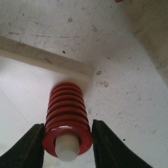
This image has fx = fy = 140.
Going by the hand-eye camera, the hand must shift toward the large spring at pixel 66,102 up.
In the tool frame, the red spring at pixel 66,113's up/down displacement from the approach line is 1.5 cm up.
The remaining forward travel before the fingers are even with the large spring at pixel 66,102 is 0.7 cm.
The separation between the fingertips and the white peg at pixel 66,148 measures 2.3 cm.
